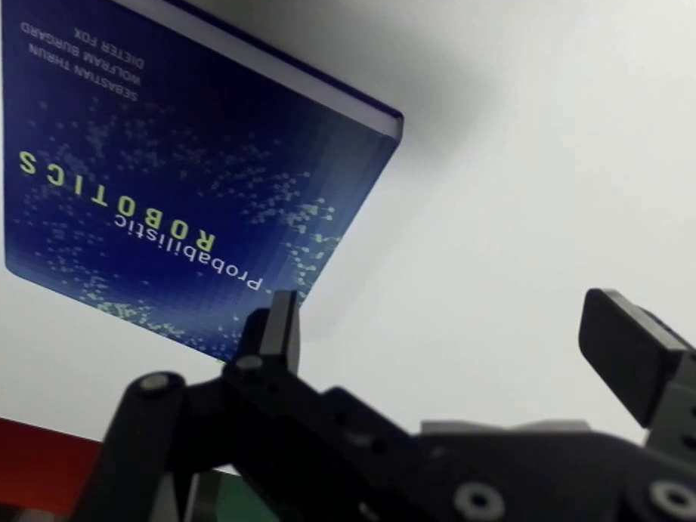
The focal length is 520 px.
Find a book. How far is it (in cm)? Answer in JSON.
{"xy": [163, 168], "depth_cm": 29.5}
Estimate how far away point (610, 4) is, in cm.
24.1
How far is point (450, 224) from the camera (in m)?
0.33
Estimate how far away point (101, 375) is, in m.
0.51
